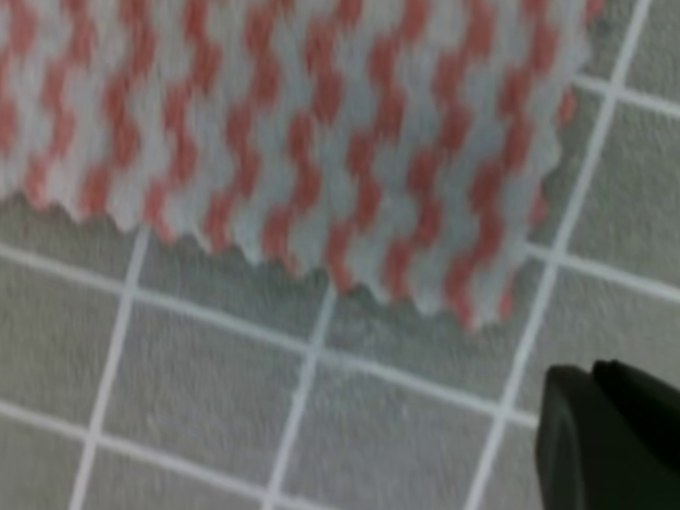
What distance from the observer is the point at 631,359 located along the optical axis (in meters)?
0.178

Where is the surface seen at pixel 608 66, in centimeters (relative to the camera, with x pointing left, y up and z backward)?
(-6.8, 4.8, -17.2)

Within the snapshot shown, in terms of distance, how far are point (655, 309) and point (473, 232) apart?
5.2cm

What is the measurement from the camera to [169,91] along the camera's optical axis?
0.560ft

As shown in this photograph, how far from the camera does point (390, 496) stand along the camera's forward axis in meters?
0.183

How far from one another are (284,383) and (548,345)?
7.2 cm

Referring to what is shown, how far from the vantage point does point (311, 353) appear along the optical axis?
0.180 m

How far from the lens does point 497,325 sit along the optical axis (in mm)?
178

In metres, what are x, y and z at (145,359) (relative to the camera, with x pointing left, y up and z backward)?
(0.054, -0.029, -0.181)

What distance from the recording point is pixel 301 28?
0.169 m

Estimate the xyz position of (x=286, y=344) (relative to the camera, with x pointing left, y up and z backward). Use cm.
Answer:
(1.5, -2.4, -17.9)

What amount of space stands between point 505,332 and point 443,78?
0.224 ft

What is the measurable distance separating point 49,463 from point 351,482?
0.281 feet

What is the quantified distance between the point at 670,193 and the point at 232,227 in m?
0.114

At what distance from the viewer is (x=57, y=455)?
0.186 m

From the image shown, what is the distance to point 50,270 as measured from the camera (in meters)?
0.179

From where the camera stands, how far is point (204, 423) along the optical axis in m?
0.183
